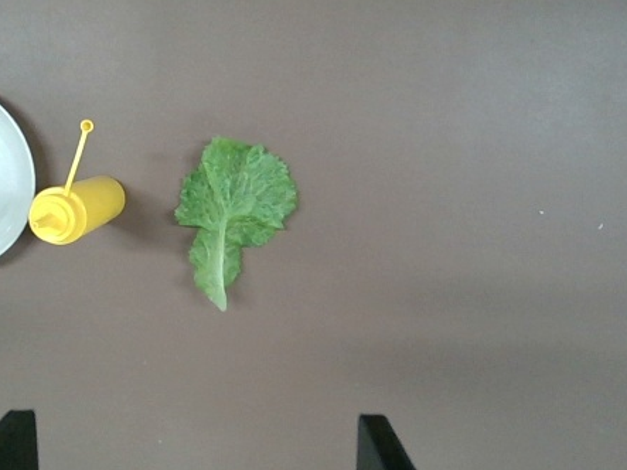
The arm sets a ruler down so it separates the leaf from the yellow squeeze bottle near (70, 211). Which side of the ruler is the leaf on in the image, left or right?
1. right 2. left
1. right
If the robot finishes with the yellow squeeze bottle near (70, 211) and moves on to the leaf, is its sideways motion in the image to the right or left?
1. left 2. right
2. right
